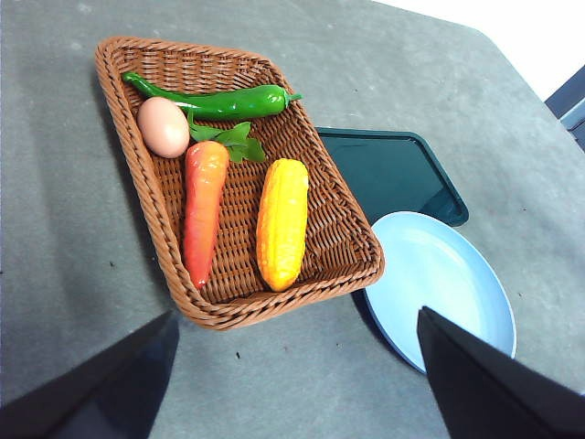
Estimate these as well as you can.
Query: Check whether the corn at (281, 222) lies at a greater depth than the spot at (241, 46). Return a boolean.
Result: false
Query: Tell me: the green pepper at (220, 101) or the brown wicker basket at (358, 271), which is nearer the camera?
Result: the brown wicker basket
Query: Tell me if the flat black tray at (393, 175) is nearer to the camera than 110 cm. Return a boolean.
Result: true
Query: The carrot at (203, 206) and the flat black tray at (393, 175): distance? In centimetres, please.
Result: 30.4 cm
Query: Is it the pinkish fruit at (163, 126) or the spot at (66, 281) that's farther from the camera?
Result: the pinkish fruit at (163, 126)
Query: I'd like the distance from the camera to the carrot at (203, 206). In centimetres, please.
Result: 35.2 cm
